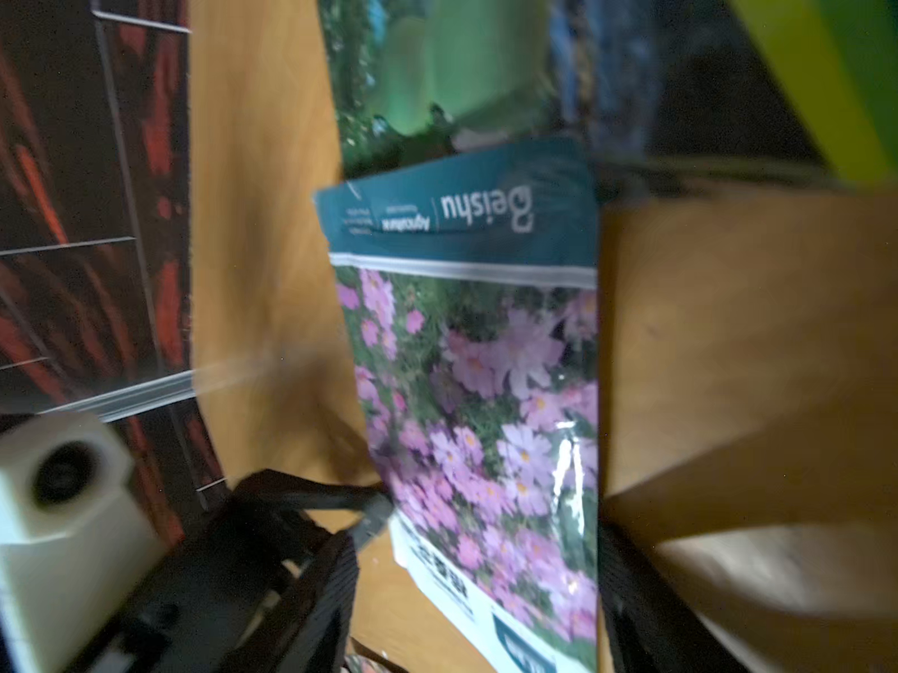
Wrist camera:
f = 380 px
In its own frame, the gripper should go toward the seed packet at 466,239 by 0.1 cm left and 6.4 cm up.
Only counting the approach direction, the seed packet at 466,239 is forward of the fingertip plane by 3.6 cm.
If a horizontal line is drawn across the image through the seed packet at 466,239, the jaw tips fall below it.
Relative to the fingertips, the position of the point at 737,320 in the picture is higher.
